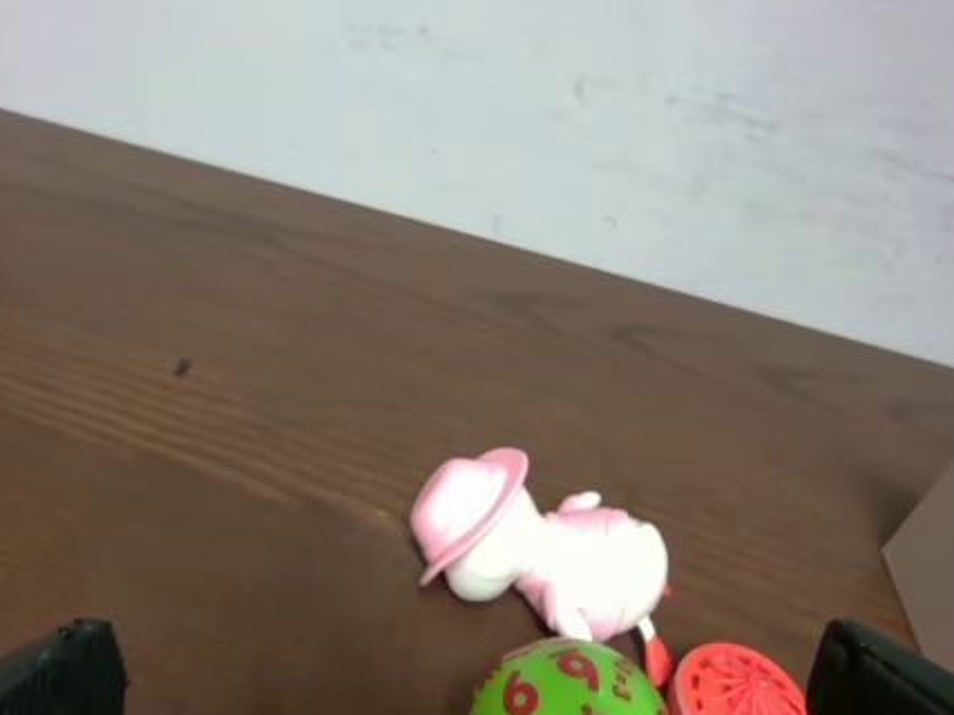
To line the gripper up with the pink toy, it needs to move 2.0 inches to the right.
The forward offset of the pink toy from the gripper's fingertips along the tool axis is 6.3 inches.
